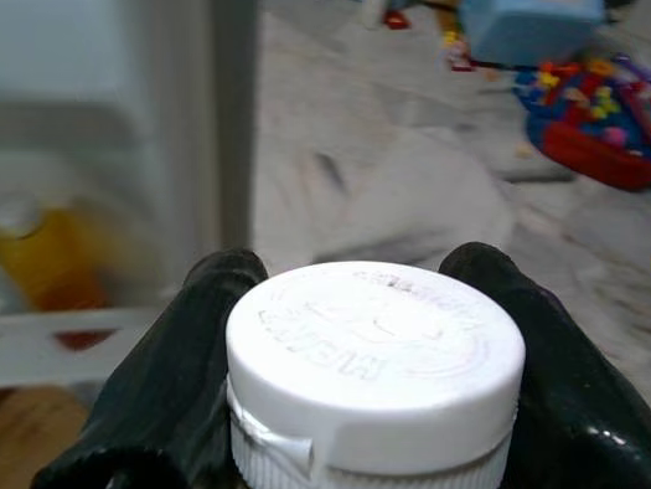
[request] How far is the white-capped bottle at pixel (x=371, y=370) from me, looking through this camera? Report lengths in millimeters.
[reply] About 57 mm
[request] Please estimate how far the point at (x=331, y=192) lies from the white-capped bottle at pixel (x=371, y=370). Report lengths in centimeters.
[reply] About 95.2 cm
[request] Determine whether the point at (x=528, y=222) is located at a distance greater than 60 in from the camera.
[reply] No
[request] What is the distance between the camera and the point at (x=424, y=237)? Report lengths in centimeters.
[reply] About 97.7 cm
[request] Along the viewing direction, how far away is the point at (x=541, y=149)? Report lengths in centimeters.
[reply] About 115.3 cm
